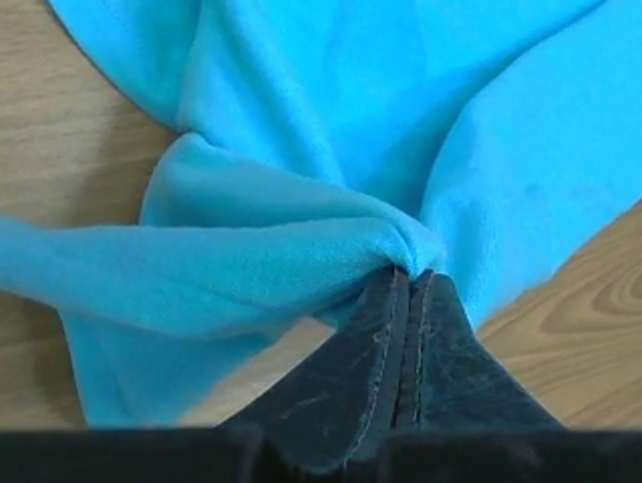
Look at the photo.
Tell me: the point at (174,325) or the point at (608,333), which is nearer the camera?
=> the point at (174,325)
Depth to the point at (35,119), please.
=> 24.0 centimetres
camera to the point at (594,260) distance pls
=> 35.9 centimetres
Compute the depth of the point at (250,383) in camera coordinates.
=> 27.1 centimetres
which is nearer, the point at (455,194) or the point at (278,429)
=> the point at (278,429)
